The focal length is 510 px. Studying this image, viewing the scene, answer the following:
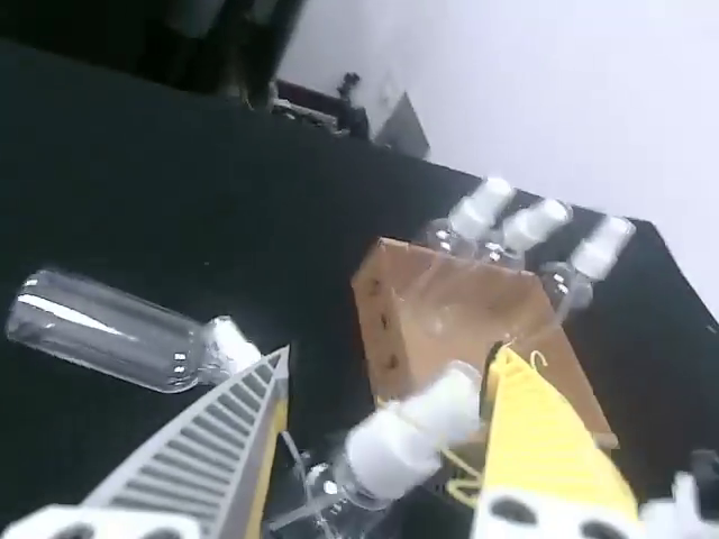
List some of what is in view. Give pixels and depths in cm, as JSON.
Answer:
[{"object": "box", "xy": [388, 326], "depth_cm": 36.0}]

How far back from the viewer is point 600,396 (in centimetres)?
46.0

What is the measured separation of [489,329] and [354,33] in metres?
1.460

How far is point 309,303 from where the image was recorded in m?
0.378

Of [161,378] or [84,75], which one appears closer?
[161,378]

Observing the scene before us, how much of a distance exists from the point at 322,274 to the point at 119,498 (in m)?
0.330

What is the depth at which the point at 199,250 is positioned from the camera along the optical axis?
0.365 meters

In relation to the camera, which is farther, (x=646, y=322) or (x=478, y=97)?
(x=478, y=97)

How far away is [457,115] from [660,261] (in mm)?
642

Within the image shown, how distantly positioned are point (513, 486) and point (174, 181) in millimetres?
369

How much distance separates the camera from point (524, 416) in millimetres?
98

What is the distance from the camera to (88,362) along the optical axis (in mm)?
276

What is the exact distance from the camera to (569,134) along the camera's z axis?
913 millimetres

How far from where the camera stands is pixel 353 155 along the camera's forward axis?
52.9cm

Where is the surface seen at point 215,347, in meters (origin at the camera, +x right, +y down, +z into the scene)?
(-0.077, 0.050, 0.301)

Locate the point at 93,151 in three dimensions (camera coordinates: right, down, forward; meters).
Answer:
(-0.187, -0.082, 0.381)

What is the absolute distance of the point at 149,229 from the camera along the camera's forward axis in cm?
35.7

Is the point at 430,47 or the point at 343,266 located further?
the point at 430,47
